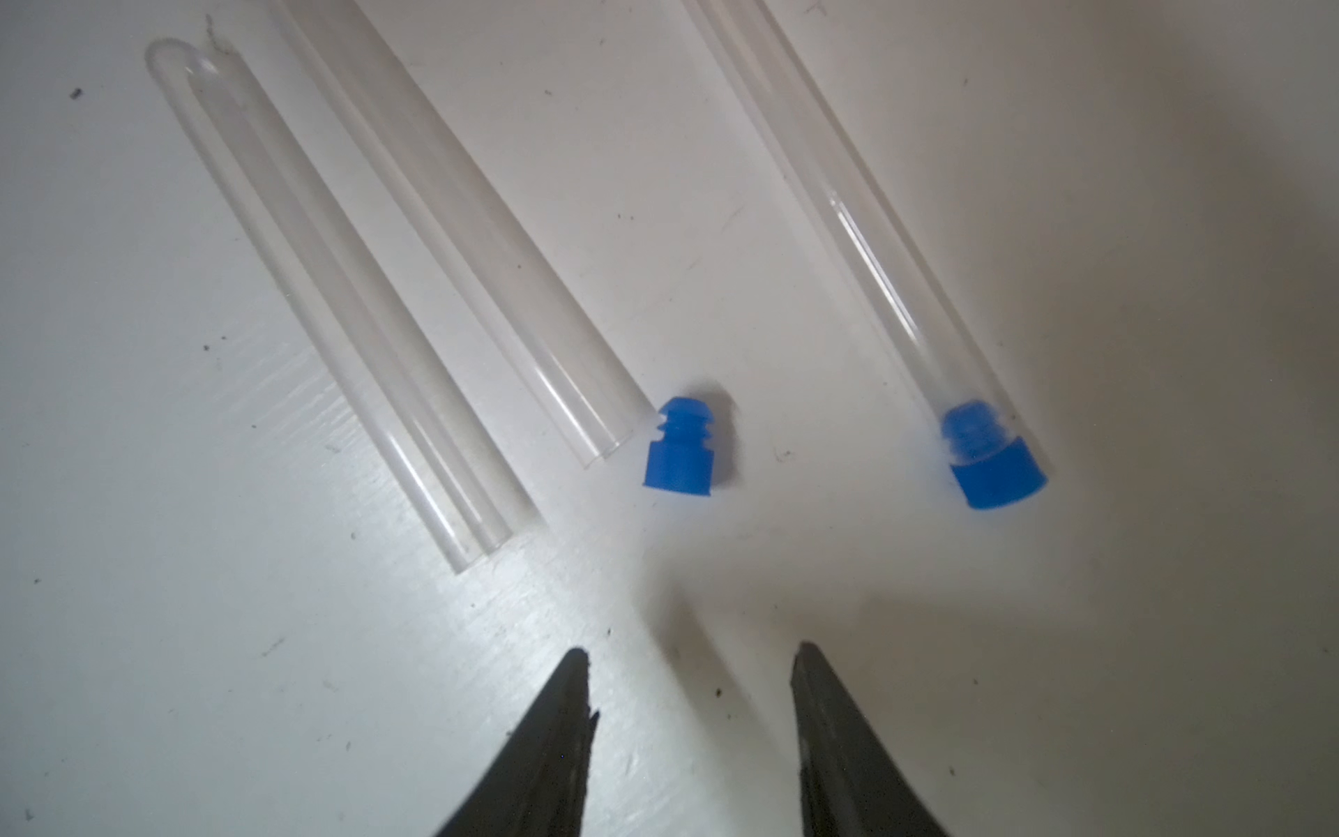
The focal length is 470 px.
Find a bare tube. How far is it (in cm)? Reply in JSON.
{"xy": [463, 217], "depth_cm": 12.2}
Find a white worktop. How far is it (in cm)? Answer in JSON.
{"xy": [217, 651], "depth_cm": 12.3}
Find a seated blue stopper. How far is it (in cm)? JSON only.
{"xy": [996, 471], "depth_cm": 10.9}
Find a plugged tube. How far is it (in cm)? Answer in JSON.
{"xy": [869, 217], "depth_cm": 11.9}
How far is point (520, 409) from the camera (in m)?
0.121
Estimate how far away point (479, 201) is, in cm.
12.2
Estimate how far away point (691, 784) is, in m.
0.119
